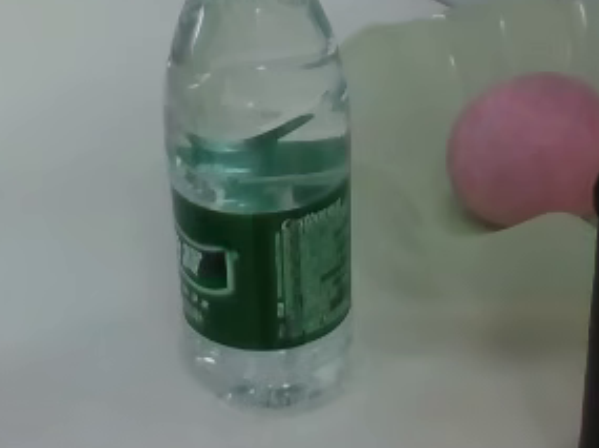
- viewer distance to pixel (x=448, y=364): 46.2 cm
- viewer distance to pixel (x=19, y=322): 49.2 cm
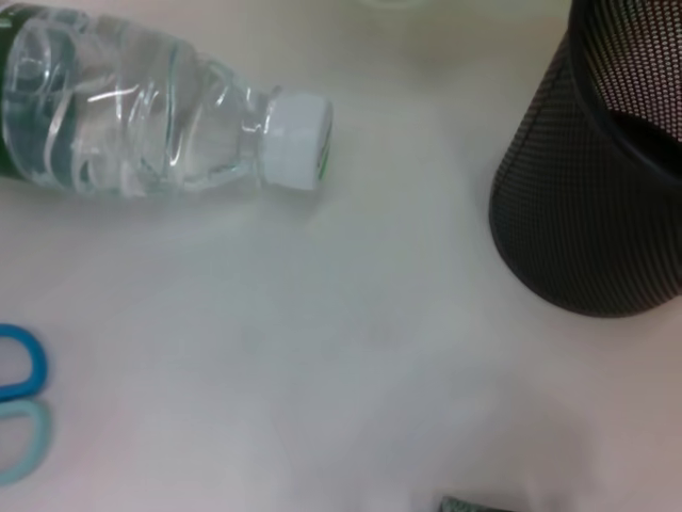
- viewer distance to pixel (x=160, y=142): 21.0 cm
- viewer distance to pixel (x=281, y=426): 22.0 cm
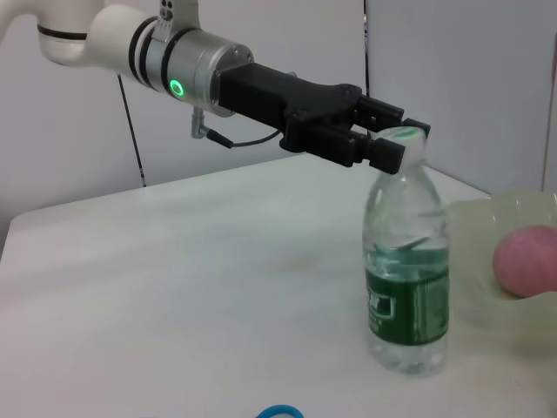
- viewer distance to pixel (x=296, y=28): 84.1 cm
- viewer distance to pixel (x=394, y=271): 36.0 cm
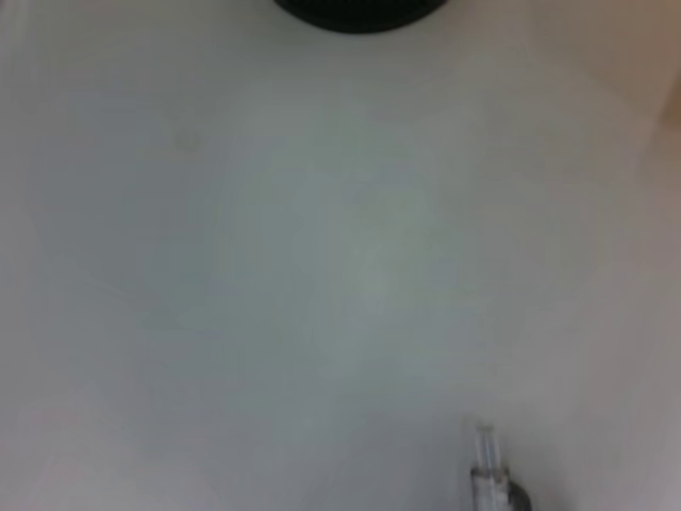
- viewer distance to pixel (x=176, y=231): 20.1 cm
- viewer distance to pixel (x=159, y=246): 20.1 cm
